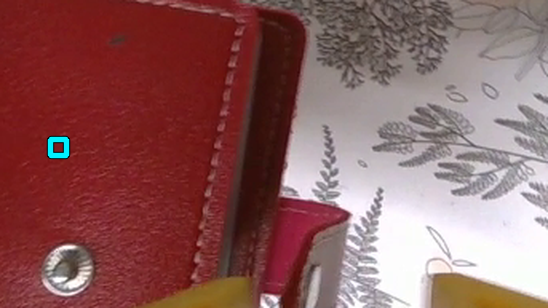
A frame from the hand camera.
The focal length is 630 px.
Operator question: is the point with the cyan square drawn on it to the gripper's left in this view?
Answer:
Yes
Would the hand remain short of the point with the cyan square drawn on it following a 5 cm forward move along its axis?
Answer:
No
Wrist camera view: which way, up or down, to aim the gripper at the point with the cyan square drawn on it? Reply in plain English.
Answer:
In the picture, up.
